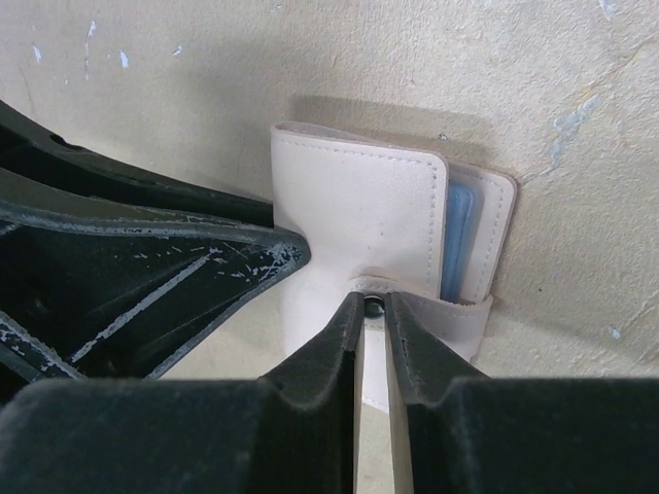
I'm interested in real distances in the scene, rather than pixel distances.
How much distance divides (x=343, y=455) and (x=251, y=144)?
0.14 metres

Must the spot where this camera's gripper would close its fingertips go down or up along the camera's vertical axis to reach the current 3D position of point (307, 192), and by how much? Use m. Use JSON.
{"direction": "up", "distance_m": 0.036}

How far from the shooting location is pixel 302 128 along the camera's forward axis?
158 mm

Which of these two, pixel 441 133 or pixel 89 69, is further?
pixel 89 69

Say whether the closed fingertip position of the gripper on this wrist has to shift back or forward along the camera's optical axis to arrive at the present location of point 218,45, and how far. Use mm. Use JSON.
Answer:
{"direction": "forward", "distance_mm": 25}

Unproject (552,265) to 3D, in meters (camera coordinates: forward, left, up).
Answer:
(0.131, -0.069, -0.006)

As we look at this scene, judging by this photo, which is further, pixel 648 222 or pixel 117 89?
pixel 117 89

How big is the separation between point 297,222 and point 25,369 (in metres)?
0.09

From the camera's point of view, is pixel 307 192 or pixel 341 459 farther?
pixel 307 192

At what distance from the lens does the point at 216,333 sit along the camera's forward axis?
0.26 m

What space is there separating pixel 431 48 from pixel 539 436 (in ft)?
0.40

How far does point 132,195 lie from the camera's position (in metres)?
0.16

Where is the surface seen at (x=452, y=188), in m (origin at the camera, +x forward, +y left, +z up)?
(0.136, -0.038, 0.018)

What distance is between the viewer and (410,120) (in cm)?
14.0

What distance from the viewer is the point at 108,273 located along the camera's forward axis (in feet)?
0.46

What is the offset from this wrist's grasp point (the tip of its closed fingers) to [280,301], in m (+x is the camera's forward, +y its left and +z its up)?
(0.047, 0.036, -0.006)

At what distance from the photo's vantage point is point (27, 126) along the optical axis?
150 mm

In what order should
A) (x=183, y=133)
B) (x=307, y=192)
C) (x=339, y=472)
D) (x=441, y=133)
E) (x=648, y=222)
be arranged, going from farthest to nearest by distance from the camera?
(x=183, y=133) → (x=307, y=192) → (x=441, y=133) → (x=648, y=222) → (x=339, y=472)

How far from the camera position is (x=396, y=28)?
0.431 feet

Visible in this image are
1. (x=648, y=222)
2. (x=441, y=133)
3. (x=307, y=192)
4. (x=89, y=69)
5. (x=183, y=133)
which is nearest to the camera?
(x=648, y=222)

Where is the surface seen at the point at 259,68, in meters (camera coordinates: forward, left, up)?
(0.167, 0.025, 0.065)

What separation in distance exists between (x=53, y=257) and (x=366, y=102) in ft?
0.34

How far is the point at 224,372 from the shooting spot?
273mm

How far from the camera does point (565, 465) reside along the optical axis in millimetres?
28

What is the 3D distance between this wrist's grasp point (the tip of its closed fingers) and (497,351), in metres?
0.05

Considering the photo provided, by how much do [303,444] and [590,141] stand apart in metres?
0.11

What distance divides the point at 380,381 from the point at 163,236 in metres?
0.10
